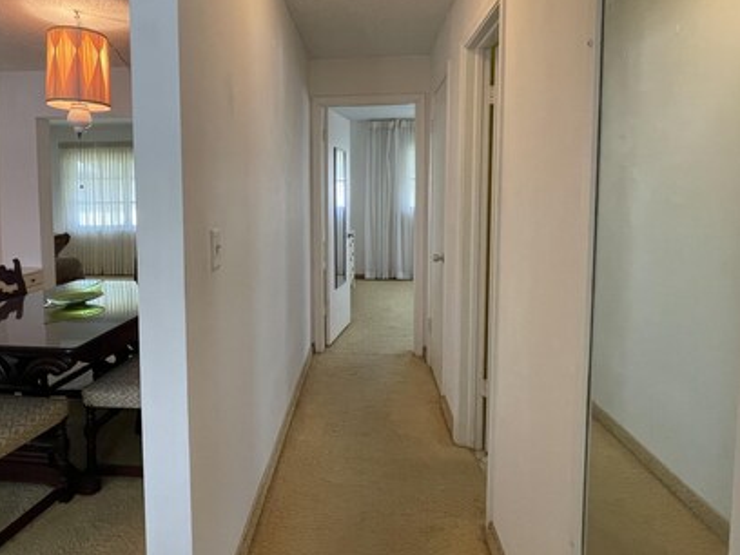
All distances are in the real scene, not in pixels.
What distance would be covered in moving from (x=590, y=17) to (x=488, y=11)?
37.8 inches

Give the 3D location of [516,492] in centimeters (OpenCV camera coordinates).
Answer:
(46, 68, 174)

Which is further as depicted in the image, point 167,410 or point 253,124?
point 253,124

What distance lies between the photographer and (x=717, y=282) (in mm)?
818

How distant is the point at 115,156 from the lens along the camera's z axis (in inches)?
280

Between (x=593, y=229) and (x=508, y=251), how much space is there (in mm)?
618

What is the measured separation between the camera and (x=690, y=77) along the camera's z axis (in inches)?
33.7

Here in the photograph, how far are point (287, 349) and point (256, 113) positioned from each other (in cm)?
141

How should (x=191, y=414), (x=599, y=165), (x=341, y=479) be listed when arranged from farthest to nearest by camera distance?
(x=341, y=479) → (x=191, y=414) → (x=599, y=165)

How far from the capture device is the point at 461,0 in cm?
243

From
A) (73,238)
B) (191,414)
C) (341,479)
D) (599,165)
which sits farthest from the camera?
(73,238)

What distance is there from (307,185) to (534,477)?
2.65 metres

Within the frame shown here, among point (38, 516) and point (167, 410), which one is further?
point (38, 516)

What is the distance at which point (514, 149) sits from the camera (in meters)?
1.64

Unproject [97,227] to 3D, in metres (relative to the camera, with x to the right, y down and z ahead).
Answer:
(-4.50, -0.83, 7.40)

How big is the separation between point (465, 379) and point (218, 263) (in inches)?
65.5

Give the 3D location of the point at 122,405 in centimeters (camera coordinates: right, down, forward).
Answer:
(-112, 56, 212)

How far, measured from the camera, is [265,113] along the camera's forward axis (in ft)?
7.14

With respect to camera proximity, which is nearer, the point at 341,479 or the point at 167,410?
the point at 167,410

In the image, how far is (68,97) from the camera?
226 centimetres

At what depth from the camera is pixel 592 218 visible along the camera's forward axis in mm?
1097

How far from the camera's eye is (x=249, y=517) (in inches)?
77.3

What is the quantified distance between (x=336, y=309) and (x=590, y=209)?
3411mm
